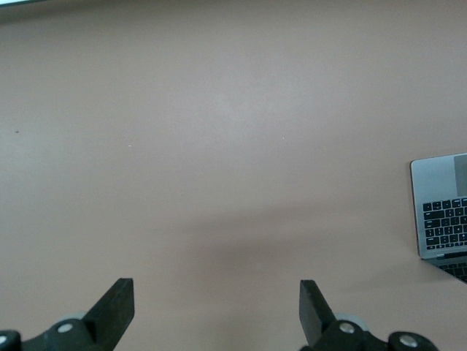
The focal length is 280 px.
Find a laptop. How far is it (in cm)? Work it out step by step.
Pixel: (438, 177)
Endpoints: (438, 156), (438, 268)
Span in pixels = 268 - 156 = 112 px
Actual span ≈ 23.4 cm
Depth = focal length · actual span / span in pixels = 280 · 23.4 / 112 = 58.5 cm
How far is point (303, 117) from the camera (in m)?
0.583
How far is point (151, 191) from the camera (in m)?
0.617
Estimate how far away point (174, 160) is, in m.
0.607
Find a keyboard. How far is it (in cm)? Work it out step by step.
Pixel: (445, 216)
Endpoints: (444, 200), (449, 247)
Span in pixels = √((449 - 444)² + (247 - 200)²) = 47 px
Actual span ≈ 10.1 cm
Depth = focal length · actual span / span in pixels = 280 · 10.1 / 47 = 60.2 cm
